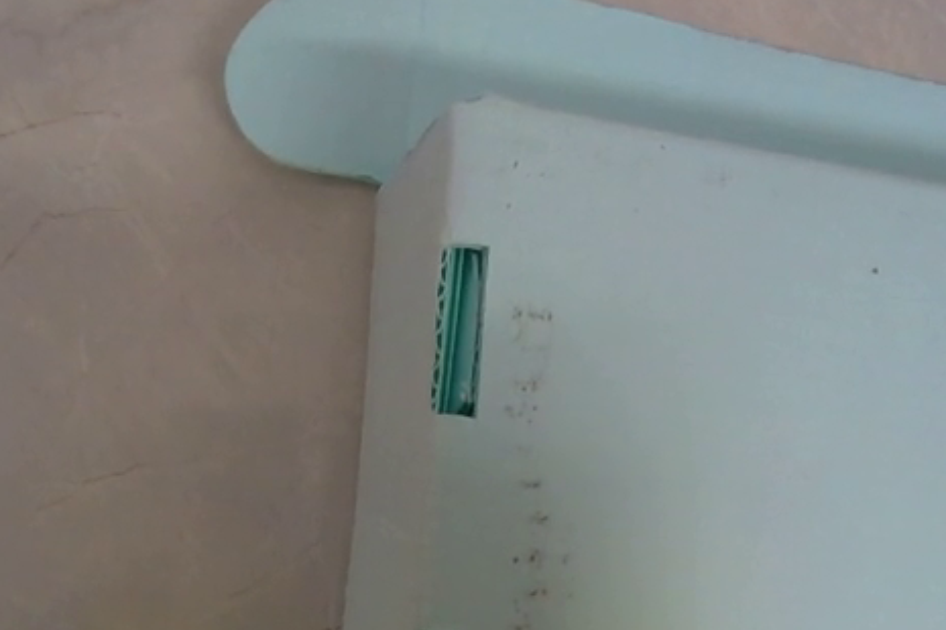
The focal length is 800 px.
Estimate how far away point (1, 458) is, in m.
0.12
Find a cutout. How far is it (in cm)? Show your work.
Location: (464, 269)
Opposite edges: (452, 413), (465, 247)
Span in pixels = sqrt((465 - 452)^2 + (413 - 247)^2) = 167 px
Real span: about 2.0 cm
Depth = focal length * real span / span in pixels = 800 * 2.0 / 167 = 9.6 cm
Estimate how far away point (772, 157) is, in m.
0.10
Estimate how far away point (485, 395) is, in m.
0.09
